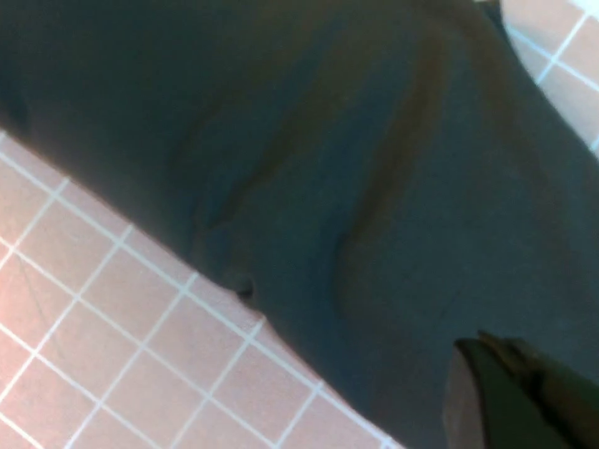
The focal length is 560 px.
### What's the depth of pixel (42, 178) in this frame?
32.7 cm

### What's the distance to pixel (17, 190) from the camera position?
32.6 cm

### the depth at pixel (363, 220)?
31.9 cm

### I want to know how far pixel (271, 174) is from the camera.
32.2 cm

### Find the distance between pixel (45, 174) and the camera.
32.7 cm

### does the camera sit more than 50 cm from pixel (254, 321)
no

